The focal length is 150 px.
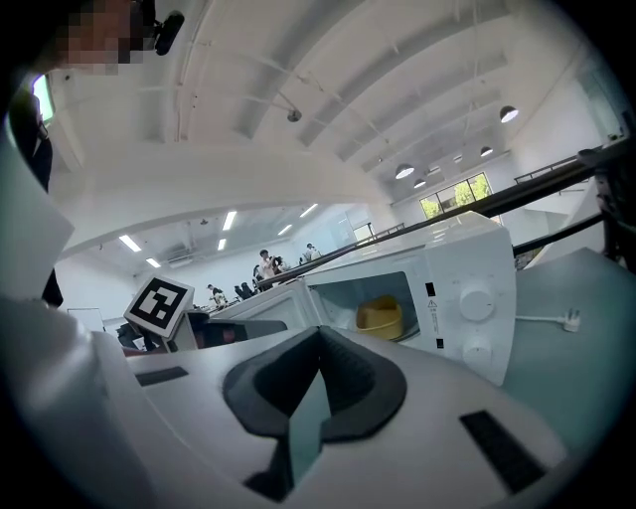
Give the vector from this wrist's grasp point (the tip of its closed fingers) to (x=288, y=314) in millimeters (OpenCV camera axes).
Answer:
(-78, 115, 278)

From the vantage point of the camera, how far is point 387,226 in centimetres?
514.9

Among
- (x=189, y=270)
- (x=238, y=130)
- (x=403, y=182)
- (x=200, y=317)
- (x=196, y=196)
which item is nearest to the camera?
(x=200, y=317)

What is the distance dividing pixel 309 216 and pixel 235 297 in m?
4.02

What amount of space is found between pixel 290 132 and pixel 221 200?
2186 millimetres

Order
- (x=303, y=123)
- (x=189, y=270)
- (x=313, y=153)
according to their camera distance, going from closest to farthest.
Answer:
(x=303, y=123), (x=313, y=153), (x=189, y=270)

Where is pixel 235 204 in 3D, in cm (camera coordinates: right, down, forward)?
(-124.3, -70.9, 196.3)

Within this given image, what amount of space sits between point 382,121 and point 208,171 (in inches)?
159.87

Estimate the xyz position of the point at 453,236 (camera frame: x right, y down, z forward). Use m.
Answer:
(0.164, -0.021, 0.148)

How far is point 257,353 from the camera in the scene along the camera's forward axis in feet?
0.22

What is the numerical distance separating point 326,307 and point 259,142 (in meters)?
3.33

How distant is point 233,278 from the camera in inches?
194.78

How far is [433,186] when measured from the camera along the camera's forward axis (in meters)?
4.55

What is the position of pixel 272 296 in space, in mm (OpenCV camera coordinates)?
(-122, 113, 368)

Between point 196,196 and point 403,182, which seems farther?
point 403,182

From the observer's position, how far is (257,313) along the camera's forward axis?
0.34 m

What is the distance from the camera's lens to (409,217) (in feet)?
17.20

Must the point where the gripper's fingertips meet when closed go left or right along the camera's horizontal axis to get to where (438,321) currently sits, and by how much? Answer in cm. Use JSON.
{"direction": "right", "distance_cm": 19.0}

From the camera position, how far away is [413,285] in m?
0.20

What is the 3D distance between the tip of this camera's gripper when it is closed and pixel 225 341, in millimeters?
111

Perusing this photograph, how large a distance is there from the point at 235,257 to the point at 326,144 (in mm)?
4837

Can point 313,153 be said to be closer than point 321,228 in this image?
Yes

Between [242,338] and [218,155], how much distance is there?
9.474 feet

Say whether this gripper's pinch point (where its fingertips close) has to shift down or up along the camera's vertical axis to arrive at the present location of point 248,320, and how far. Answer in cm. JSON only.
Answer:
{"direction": "down", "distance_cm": 2.6}

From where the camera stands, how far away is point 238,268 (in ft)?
16.87

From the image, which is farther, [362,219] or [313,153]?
[362,219]

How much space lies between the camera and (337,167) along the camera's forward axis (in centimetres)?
389.9
